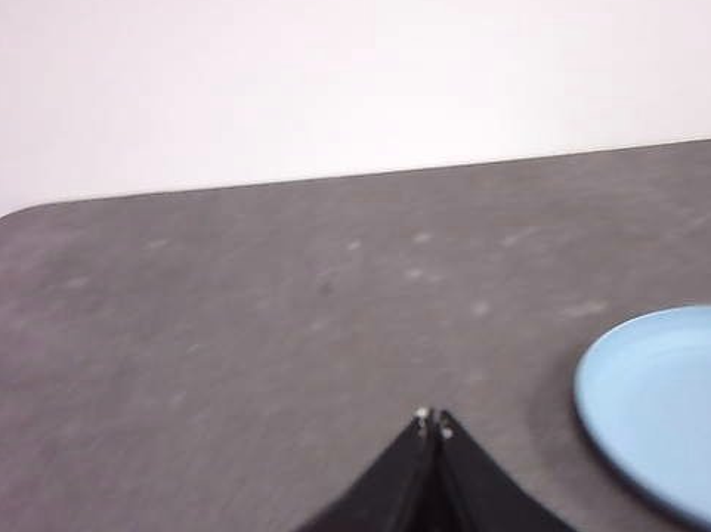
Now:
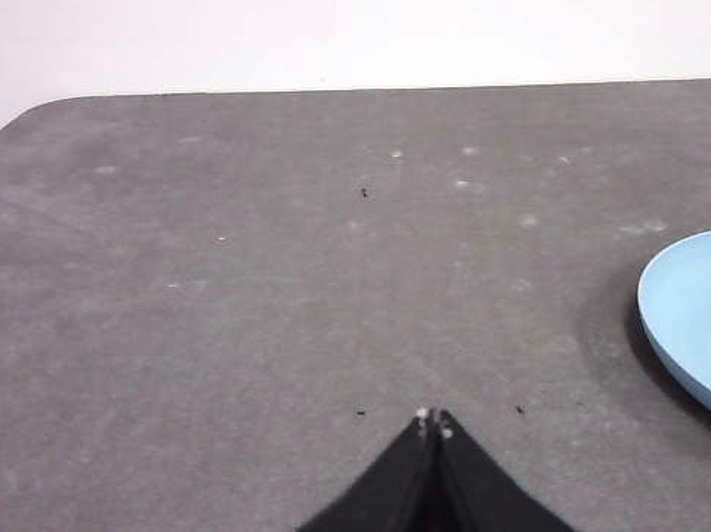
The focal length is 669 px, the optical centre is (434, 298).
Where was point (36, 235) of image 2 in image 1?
[15, 358]
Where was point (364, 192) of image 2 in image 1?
[325, 290]
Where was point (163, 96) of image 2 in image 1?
[127, 197]
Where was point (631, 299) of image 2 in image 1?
[575, 383]
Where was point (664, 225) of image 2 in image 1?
[603, 305]
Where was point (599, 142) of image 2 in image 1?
[541, 221]
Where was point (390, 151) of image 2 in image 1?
[348, 243]
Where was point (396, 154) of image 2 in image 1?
[354, 246]
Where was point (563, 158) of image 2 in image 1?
[509, 240]
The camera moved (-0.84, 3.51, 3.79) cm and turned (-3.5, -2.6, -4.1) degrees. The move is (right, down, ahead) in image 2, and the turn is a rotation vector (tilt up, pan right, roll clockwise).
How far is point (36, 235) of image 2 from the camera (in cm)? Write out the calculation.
Same point in image 1: (15, 358)
Lens distortion: small
With the camera's turn undone = (15, 358) rotated by (3.5, 2.6, 4.1) degrees = (55, 288)
Disparity in y = 288 - 235 = 53 px
Pixels from centre = 288 - 298 = -10 px
Depth = (focal length · move down - pixels from centre · move ahead) / disparity = (669 · 3.51 - (-10) · 3.79) / 53 = (2348.19 - (-37.9)) / 53 = 2386.09 / 53 = 45.0 cm
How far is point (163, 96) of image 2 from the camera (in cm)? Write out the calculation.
Same point in image 1: (127, 197)
Lens distortion: small
With the camera's turn undone = (127, 197) rotated by (3.5, 2.6, 4.1) degrees = (169, 137)
Disparity in y = 137 - 96 = 41 px
Pixels from centre = 137 - 298 = -161 px
Depth = (focal length · move down - pixels from centre · move ahead) / disparity = (669 · 3.51 - (-161) · 3.79) / 41 = (2348.19 - (-610.19)) / 41 = 2958.38 / 41 = 72.2 cm
